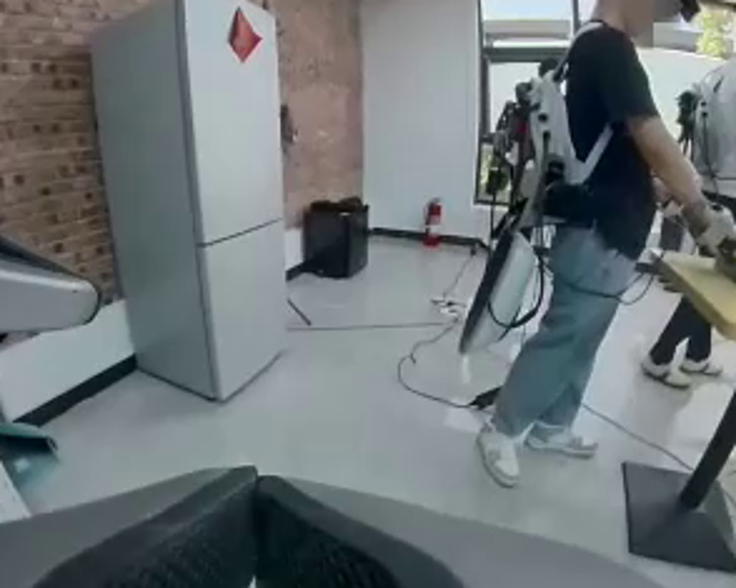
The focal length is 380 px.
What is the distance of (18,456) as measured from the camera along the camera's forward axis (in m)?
0.899

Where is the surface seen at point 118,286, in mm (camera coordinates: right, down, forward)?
(-1087, -32, 1416)

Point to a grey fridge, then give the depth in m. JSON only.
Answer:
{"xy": [201, 178], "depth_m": 1.042}

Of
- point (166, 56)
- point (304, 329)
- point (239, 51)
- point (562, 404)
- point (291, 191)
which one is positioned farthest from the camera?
point (291, 191)

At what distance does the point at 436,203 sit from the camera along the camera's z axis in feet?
12.011

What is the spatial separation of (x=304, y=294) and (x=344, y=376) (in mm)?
992

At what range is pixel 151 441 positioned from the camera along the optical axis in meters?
1.130

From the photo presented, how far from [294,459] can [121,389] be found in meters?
0.853

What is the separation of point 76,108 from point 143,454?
4.388 feet

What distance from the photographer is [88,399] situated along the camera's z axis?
1.267 m

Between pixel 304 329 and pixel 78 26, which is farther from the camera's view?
pixel 304 329

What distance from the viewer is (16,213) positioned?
3.042 ft

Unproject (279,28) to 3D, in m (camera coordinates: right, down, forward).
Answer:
(-0.505, -1.785, 2.162)

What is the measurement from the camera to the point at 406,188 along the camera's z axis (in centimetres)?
388.0

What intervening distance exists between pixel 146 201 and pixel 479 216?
3.280 metres

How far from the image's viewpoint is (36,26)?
815 millimetres

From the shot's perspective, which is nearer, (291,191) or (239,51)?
(239,51)

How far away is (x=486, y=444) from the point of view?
4.057 ft
